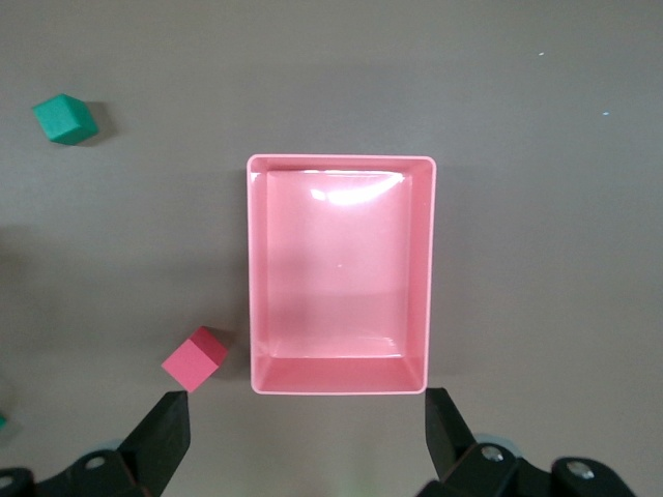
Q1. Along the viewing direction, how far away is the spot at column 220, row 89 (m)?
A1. About 0.585 metres

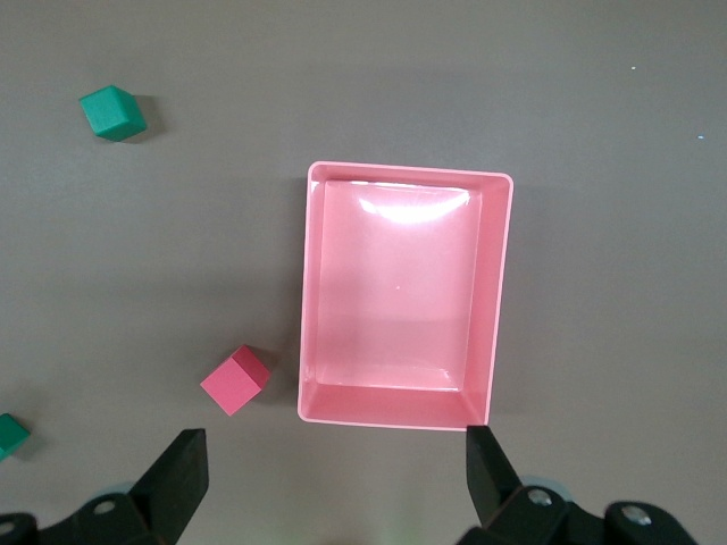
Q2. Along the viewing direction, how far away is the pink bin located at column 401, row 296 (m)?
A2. About 0.628 metres

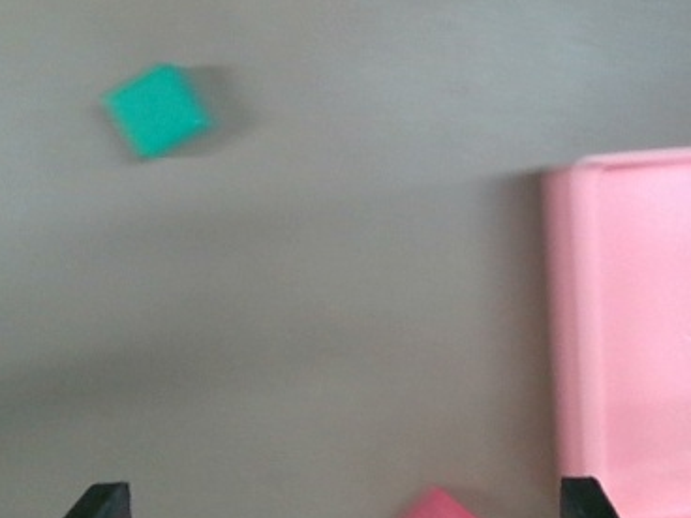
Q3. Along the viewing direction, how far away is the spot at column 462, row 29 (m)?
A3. About 0.526 metres

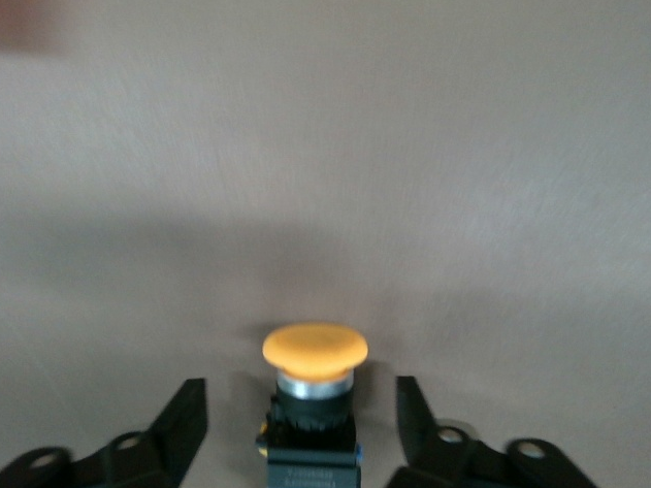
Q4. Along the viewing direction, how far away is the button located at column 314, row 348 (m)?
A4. About 0.144 metres

